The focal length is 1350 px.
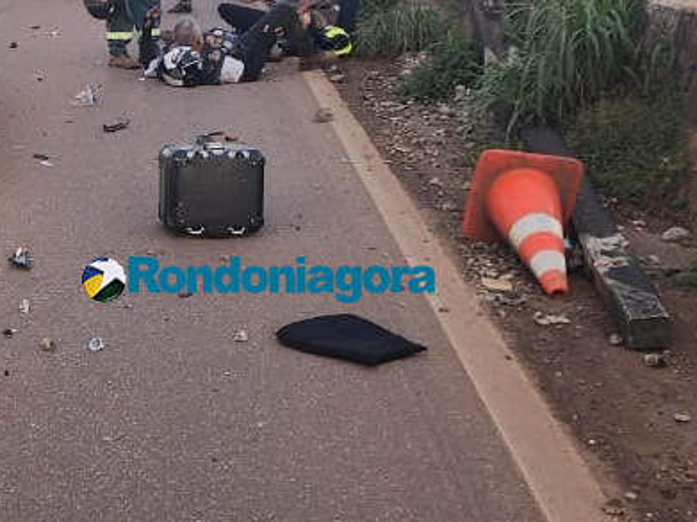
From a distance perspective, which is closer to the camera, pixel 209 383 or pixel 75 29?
pixel 209 383

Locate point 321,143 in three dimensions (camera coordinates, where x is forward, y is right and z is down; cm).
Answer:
(893, -18, -78)

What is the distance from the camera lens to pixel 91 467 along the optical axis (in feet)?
13.0

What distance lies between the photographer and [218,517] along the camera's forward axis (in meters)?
3.72

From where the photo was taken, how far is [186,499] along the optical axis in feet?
12.5

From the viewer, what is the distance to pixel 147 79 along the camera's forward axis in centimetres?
1121

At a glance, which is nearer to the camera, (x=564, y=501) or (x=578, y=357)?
(x=564, y=501)

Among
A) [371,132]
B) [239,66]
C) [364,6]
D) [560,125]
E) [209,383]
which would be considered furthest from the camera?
[364,6]

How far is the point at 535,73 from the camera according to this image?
8.18m

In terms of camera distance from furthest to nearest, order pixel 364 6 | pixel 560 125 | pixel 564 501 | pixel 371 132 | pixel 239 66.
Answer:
pixel 364 6 > pixel 239 66 > pixel 371 132 > pixel 560 125 > pixel 564 501

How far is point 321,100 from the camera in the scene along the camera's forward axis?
10.6 metres

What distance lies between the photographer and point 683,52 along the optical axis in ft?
24.6

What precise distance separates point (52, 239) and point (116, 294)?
857 millimetres

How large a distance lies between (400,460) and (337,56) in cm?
870

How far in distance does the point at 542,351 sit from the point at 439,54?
5778 mm

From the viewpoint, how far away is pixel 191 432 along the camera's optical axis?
428 centimetres

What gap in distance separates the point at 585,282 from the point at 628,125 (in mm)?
1713

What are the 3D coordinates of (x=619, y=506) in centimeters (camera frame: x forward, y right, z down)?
(399, 77, 70)

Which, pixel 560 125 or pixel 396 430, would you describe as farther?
pixel 560 125

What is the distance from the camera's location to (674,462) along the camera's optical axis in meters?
4.31

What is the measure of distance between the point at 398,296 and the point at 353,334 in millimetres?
620

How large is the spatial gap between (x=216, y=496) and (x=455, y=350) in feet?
5.18

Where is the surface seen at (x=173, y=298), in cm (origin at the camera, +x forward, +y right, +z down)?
(562, -73, 16)
